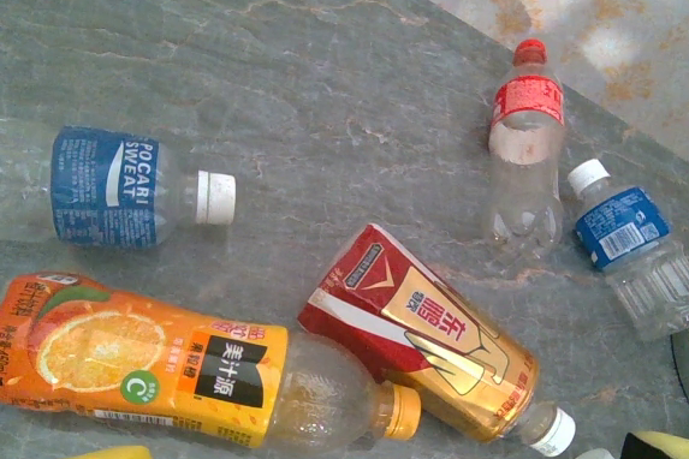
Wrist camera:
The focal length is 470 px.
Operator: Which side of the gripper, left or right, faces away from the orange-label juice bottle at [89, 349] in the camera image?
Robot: right
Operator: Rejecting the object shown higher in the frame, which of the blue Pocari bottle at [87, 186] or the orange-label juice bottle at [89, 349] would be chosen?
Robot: the orange-label juice bottle
